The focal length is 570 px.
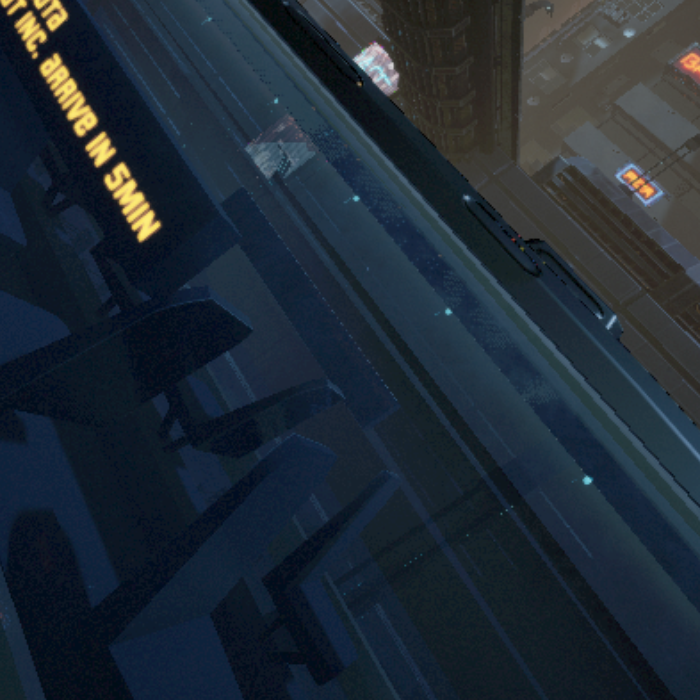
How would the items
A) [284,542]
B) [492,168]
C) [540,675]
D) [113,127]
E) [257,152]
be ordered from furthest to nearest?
[257,152] → [492,168] → [540,675] → [284,542] → [113,127]

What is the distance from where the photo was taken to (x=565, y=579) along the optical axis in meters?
16.2

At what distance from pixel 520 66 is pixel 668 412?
54.6ft

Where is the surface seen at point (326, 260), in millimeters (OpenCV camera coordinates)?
(-926, -3203, 20812)

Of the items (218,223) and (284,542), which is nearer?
(218,223)

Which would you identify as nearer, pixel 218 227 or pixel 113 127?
pixel 218 227

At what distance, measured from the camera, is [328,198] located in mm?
21753

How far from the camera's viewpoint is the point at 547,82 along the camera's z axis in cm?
3313

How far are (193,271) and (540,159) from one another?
117 ft

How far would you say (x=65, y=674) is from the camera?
5.12ft

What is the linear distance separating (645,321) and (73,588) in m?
18.5

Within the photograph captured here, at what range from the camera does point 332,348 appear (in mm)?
3476

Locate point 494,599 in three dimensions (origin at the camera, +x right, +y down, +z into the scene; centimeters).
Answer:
(407, 717, 1644)

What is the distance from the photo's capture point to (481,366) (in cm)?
1860

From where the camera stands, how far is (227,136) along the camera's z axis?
23.5 metres

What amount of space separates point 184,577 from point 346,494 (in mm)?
17594

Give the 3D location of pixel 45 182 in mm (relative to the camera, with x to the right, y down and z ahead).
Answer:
(-8251, -4500, 14945)

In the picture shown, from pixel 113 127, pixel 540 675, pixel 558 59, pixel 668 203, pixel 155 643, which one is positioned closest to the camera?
pixel 113 127

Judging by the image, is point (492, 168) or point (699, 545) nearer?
point (699, 545)

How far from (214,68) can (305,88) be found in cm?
2632

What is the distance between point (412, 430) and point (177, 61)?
19617mm

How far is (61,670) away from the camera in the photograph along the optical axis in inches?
61.3

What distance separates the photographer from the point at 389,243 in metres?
20.6
